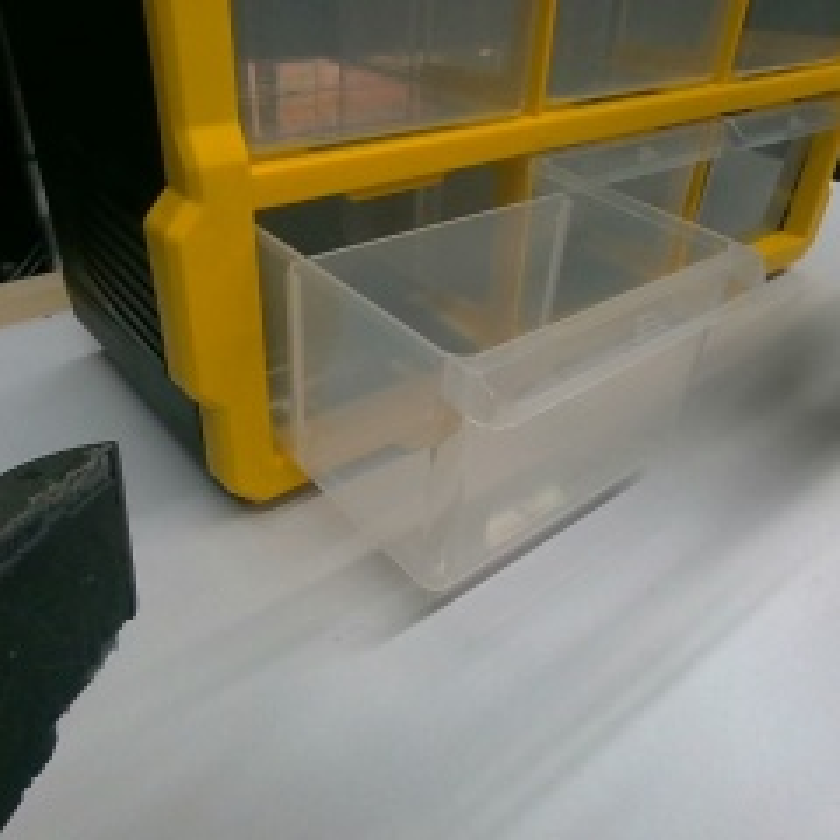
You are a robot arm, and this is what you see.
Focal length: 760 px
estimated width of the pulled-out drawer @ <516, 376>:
13.7 cm.
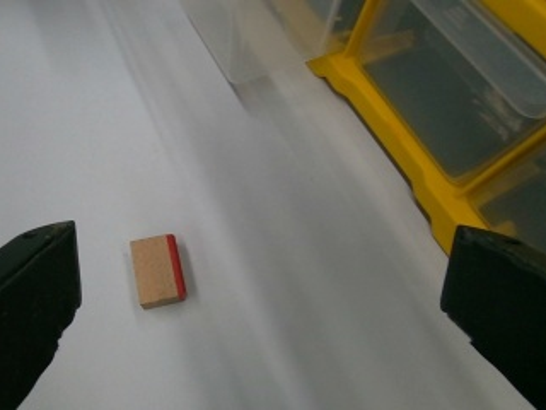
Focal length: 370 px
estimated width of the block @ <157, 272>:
2.5 cm.
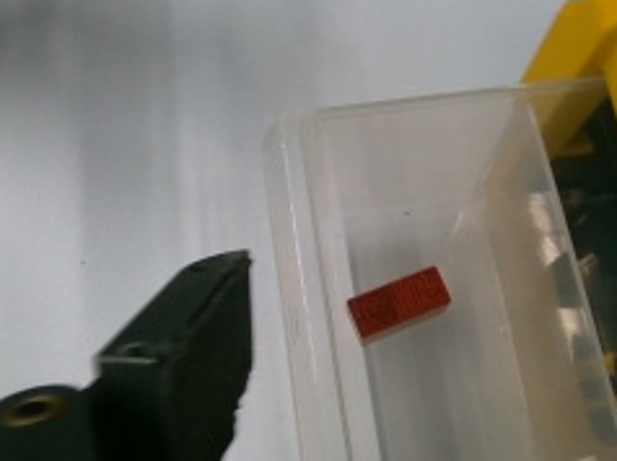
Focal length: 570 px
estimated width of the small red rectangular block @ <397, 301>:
1.5 cm.
